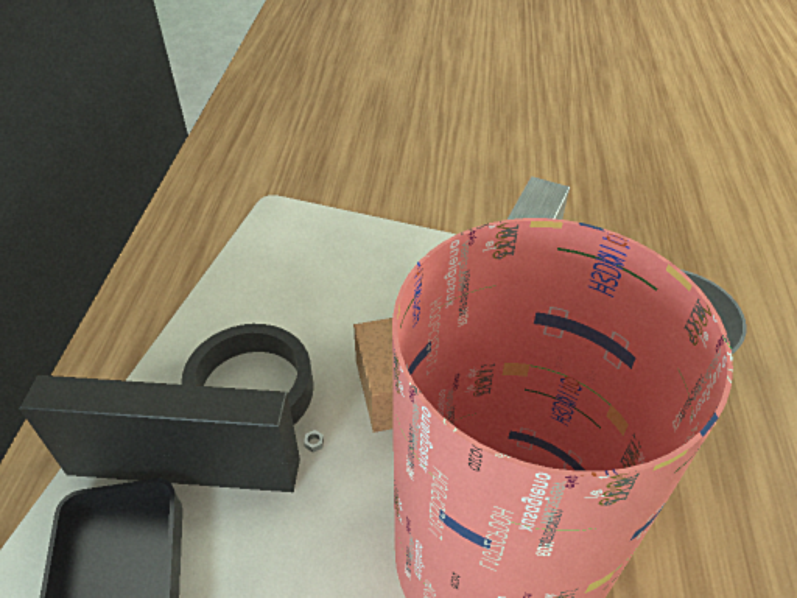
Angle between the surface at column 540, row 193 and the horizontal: 0 degrees
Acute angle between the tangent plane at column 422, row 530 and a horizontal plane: 90 degrees
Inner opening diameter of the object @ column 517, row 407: 13.2 cm
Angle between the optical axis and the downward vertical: 43 degrees
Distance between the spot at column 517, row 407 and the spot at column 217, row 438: 19.0 cm
